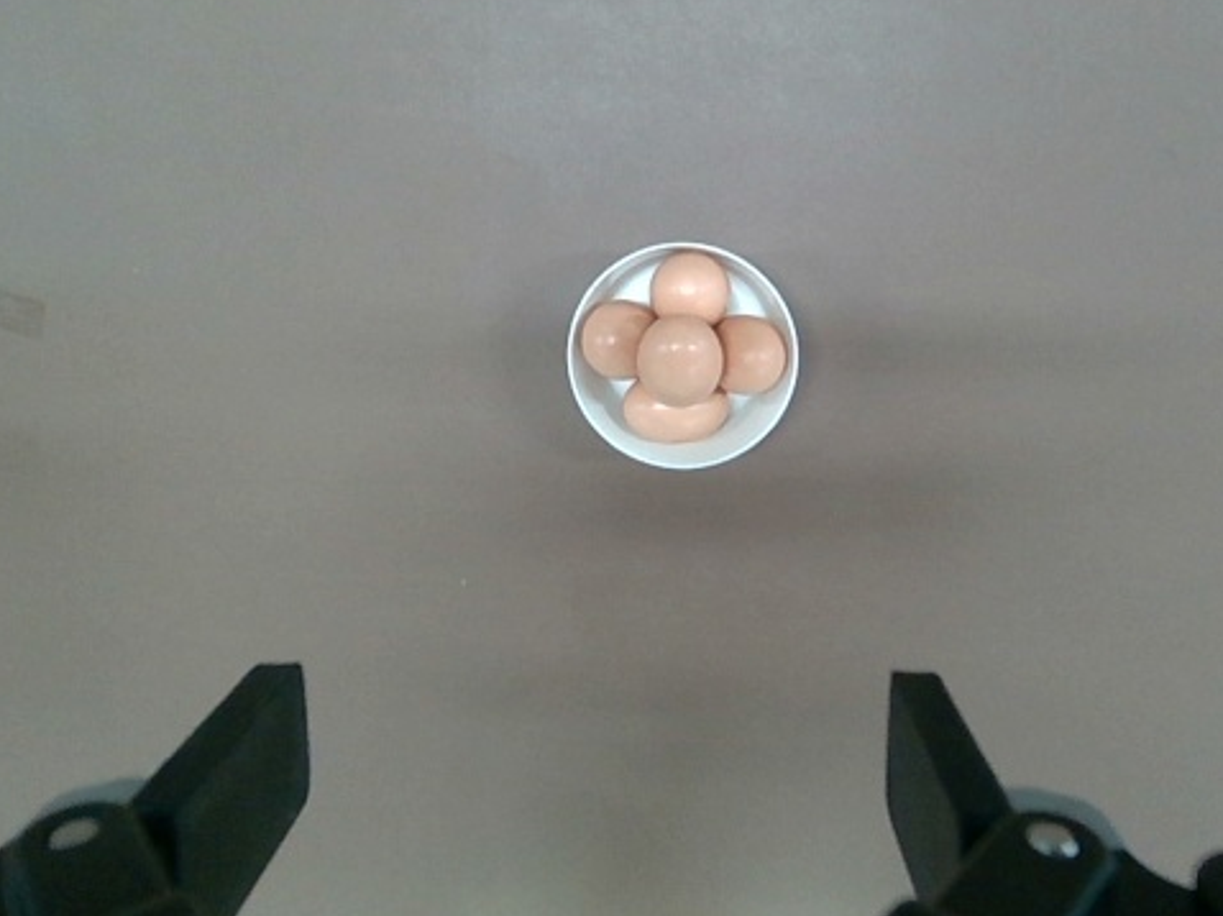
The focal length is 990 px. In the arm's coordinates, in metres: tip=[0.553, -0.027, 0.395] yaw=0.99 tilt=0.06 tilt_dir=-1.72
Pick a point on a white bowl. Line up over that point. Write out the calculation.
White bowl: at (753, 415)
Spot straight below the gripper: (682, 353)
Error right in the picture: about 0.036 m
Error up in the picture: about -0.037 m
Picture right, in the arm's axes = (cos(yaw), sin(yaw)) = (cos(0.99), sin(0.99)) = (0.549, 0.836)
Picture up, in the arm's axes = (-sin(yaw), cos(yaw)) = (-0.836, 0.549)
Move = error right * picture right + error up * picture up = 0.036 * (0.549, 0.836) + (-0.037) * (-0.836, 0.549) = (0.051, 0.010) m
Goal = tip + move = (0.553, -0.027) + (0.051, 0.010) = (0.604, -0.017) m
Length of the move = sqrt(0.051^2 + 0.010^2) = 0.052 m
Lined up before the move (within 0.02 m)? 0.052 >= 0.02, so no
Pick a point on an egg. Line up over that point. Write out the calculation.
Egg: at (692, 282)
Spot straight below the gripper: (682, 353)
Error right in the picture: about 0.005 m
Error up in the picture: about 0.036 m
Picture right, in the arm's axes = (cos(yaw), sin(yaw)) = (cos(0.99), sin(0.99)) = (0.549, 0.836)
Picture up, in the arm's axes = (-sin(yaw), cos(yaw)) = (-0.836, 0.549)
Move = error right * picture right + error up * picture up = 0.005 * (0.549, 0.836) + 0.036 * (-0.836, 0.549) = (-0.027, 0.024) m
Goal = tip + move = (0.553, -0.027) + (-0.027, 0.024) = (0.526, -0.003) m
Length of the move = sqrt((-0.027)^2 + 0.024^2) = 0.036 m
Lined up before the move (within 0.02 m)? 0.036 >= 0.02, so no
